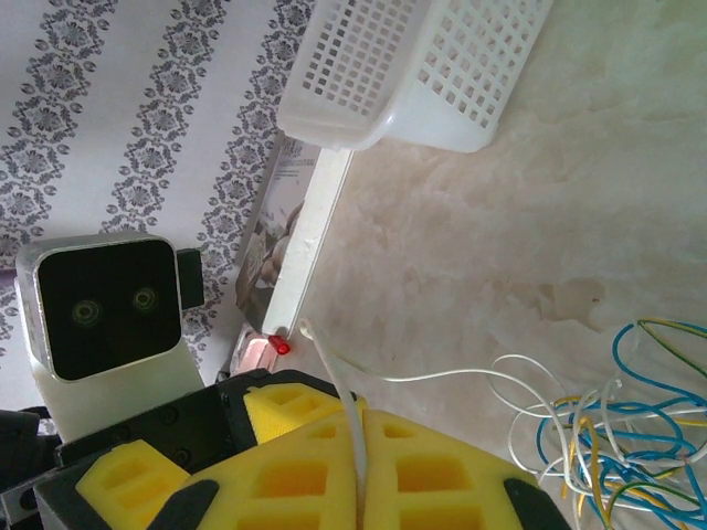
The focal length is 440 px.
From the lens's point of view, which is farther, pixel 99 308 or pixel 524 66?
pixel 524 66

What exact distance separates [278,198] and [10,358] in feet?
1.350

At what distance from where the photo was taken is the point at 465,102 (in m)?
0.284

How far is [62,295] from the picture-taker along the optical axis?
0.419 ft

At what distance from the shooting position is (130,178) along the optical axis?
63.8 centimetres

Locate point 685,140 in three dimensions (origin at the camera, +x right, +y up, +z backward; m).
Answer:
(0.161, 0.062, -0.208)

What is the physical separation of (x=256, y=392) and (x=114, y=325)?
2.01 inches

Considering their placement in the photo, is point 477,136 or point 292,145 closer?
point 477,136

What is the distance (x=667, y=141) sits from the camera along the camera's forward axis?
0.215m

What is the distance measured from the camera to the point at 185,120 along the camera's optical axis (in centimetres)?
65.6

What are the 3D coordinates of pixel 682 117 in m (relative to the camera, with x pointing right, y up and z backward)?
(0.162, 0.075, -0.212)

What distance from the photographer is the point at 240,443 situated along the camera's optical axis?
157 millimetres

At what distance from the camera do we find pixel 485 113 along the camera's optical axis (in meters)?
0.299

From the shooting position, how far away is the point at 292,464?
7.1 cm

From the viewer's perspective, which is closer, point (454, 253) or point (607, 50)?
point (607, 50)

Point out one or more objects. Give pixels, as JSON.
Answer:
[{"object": "cream-white cable", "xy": [344, 393]}]

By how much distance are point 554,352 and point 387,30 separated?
38.1cm

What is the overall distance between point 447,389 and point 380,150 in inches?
10.84
